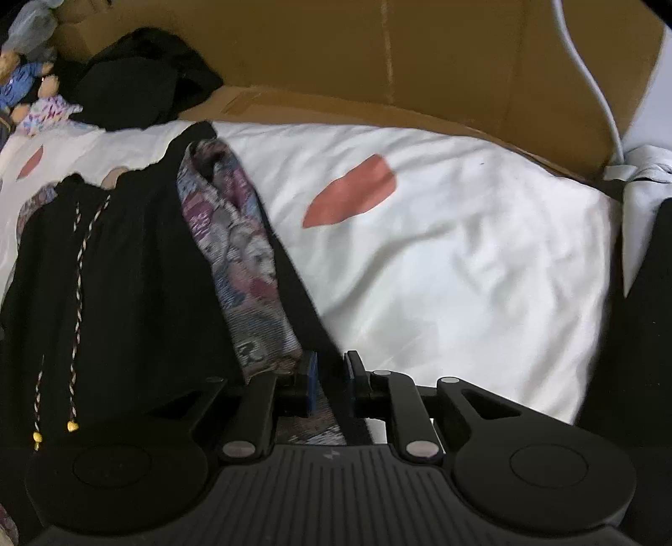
Prompt: Estimate how far from the lens the patterned panel near column 240, row 261 is. Use cm.
Response: About 16.4cm

Prompt: In terms of distance to the camera, which is greater: the spot at pixel column 230, row 470 or the spot at pixel column 423, row 64?
Response: The spot at pixel column 423, row 64

Prompt: Determine whether the spot at pixel column 502, row 269 is positioned farther from the camera than the spot at pixel column 392, row 179.
Response: No

Prompt: Estimate how far from the lens the spot at pixel column 521, row 55 is. Use cm.
Response: About 17.6cm

Prompt: How far off is the spot at pixel column 528, row 113 from whoever took this picture (cm)?
Response: About 22.2cm

Prompt: camera to the spot at pixel column 103, row 134 distance pls
Use cm.
Response: About 26.1cm

